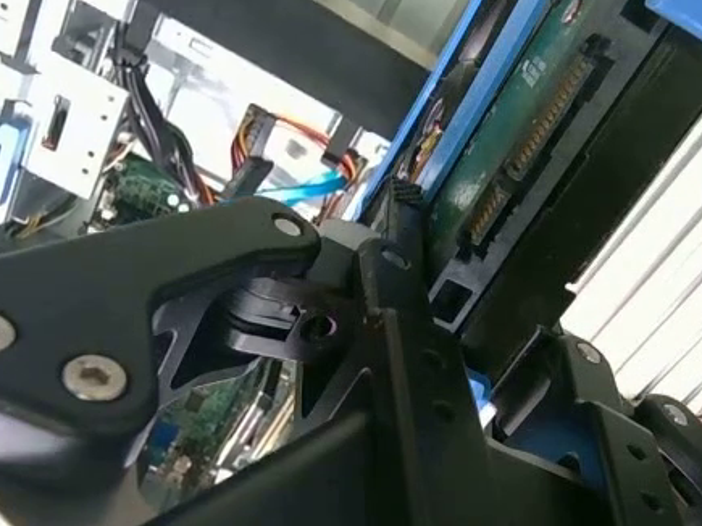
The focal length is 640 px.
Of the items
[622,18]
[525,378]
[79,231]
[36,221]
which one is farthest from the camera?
[79,231]

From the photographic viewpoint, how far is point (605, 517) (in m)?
0.078

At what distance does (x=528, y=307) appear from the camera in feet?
0.409

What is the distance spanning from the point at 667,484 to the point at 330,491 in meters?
0.049

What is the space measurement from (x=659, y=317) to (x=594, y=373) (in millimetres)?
454

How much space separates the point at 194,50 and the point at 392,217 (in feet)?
0.577

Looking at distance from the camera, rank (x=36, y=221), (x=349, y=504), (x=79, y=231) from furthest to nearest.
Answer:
1. (x=79, y=231)
2. (x=36, y=221)
3. (x=349, y=504)

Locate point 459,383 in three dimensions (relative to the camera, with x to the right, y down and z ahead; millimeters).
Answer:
(15, 17, 87)

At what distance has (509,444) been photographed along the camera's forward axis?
0.393 feet

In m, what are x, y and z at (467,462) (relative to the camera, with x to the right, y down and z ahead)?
(0.014, 0.023, 0.074)

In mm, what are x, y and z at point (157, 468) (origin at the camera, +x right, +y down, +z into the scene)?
(-169, 181, 573)

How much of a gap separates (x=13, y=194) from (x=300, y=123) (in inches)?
5.80

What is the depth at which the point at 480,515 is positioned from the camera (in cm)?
6.7

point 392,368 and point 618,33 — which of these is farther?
point 618,33

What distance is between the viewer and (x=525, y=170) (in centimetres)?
11.7

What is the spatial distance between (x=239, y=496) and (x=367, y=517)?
14 millimetres

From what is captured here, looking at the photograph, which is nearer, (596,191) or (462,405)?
(462,405)

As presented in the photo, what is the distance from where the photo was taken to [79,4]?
0.293m

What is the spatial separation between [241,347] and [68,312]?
0.037 metres

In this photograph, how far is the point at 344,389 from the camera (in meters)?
0.099

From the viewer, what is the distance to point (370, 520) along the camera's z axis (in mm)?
70

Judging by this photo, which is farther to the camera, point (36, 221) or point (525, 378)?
point (36, 221)

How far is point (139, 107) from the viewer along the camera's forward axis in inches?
13.31
